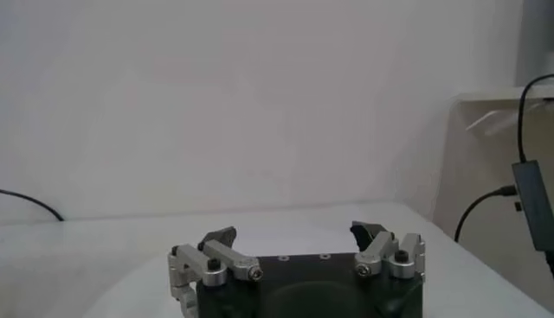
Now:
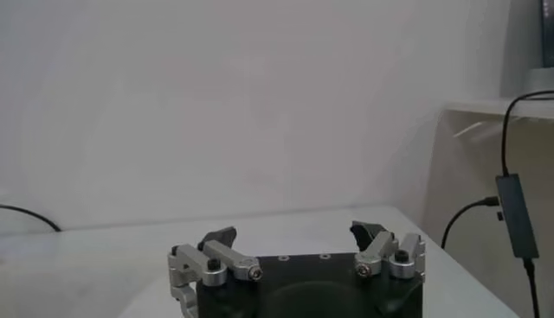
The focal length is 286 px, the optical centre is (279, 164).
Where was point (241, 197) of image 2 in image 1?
[244, 189]
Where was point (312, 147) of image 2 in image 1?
[317, 138]
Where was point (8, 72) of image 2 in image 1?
[19, 59]
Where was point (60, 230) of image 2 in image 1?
[63, 219]
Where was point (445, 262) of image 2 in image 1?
[457, 254]
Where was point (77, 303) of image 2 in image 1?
[71, 285]
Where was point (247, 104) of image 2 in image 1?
[252, 92]
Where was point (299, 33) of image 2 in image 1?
[305, 21]
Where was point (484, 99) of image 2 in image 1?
[498, 90]
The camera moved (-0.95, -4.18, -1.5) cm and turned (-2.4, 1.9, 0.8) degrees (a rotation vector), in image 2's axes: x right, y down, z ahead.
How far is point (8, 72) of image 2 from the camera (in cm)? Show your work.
Match in image 1: (19, 59)
Lens distortion: small
Corrected for the turn = (19, 59) rotated by (2.4, -1.9, -0.8) degrees = (-5, 45)
Disparity in y = 45 - 72 = -27 px
Pixels from centre = 45 - 164 = -119 px
Depth = (focal length × move down - pixels from centre × move ahead) / disparity = (286 × (-4.18) - (-119) × (-1.5)) / (-27) = (-1195.48 - 178.5) / (-27) = -1373.98 / (-27) = 50.9 cm
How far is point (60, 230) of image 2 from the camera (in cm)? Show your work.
Match in image 1: (63, 219)
Lens distortion: small
Corrected for the turn = (63, 219) rotated by (2.4, -1.9, -0.8) degrees = (50, 211)
Disparity in y = 211 - 230 = -19 px
Pixels from centre = 211 - 164 = 47 px
Depth = (focal length × move down - pixels from centre × move ahead) / disparity = (286 × (-4.18) - 47 × (-1.5)) / (-19) = (-1195.48 - (-70.5)) / (-19) = -1124.98 / (-19) = 59.2 cm
